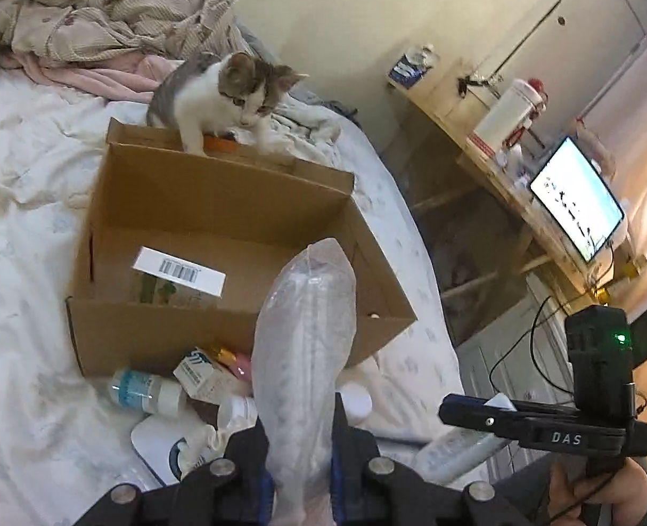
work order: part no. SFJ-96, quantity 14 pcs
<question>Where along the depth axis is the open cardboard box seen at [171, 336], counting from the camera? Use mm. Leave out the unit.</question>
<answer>192</answer>
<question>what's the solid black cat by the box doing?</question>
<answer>it's not solid black, it's white with darker patches</answer>
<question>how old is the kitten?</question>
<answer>can't tell its exact age from a photo.</answer>
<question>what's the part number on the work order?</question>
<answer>SFJ-96</answer>
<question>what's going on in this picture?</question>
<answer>a kitten stands by an open cardboard box on a bed with bottles and small packages around it, while a black gripper holds something in clear plastic and a desk with a lit screen sits off to the side.</answer>
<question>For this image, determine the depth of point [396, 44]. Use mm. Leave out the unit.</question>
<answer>764</answer>
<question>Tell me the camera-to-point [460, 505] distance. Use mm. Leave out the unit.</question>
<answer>57</answer>
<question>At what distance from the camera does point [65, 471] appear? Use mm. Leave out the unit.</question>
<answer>125</answer>
